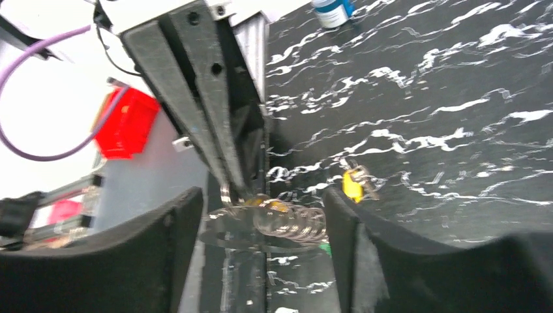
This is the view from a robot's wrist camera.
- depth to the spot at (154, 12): 0.17 m
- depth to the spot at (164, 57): 0.17 m
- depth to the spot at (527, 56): 0.34 m
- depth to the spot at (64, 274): 0.05 m
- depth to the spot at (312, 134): 0.46 m
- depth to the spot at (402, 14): 0.46 m
